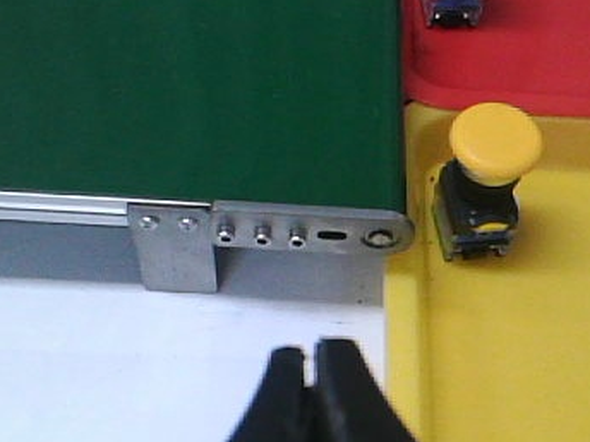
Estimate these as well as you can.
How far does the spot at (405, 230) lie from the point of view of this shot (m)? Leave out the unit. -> 0.332
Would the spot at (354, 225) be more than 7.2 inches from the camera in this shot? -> yes
